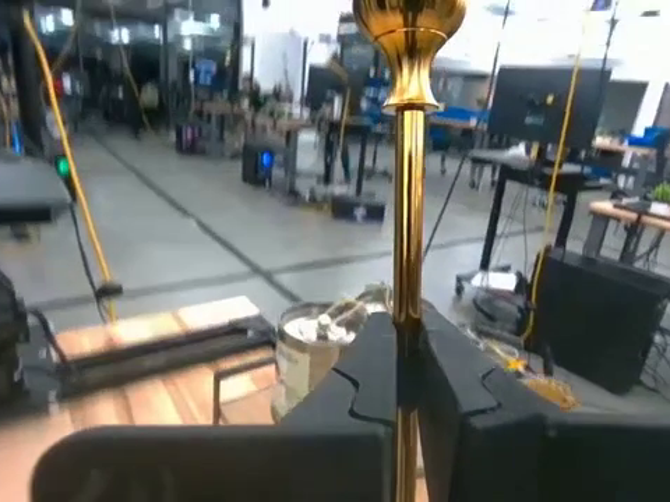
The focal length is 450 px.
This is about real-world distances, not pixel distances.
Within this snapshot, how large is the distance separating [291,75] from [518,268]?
3911 mm

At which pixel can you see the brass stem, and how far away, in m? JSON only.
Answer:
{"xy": [406, 209], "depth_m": 0.098}

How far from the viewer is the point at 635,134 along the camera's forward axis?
4922mm

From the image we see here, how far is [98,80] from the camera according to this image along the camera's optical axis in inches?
244.22

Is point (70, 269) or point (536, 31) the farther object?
point (536, 31)

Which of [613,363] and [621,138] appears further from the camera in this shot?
[621,138]

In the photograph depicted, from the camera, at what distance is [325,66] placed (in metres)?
4.64

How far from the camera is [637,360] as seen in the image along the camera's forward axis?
6.830 feet

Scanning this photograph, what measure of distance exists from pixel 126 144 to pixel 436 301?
561.4cm

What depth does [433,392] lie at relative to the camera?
0.245 ft

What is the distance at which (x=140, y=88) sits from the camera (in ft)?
20.55

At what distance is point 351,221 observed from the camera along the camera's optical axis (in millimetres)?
4611

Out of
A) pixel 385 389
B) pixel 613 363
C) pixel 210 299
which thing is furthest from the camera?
pixel 210 299

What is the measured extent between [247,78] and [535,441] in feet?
21.15

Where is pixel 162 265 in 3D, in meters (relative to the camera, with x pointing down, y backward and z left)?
(0.101, -3.152, 1.179)

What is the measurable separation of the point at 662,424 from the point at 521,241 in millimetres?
4129

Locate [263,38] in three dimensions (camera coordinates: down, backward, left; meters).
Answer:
(-2.706, -5.785, 0.908)

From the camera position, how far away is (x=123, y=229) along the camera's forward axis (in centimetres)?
376.0
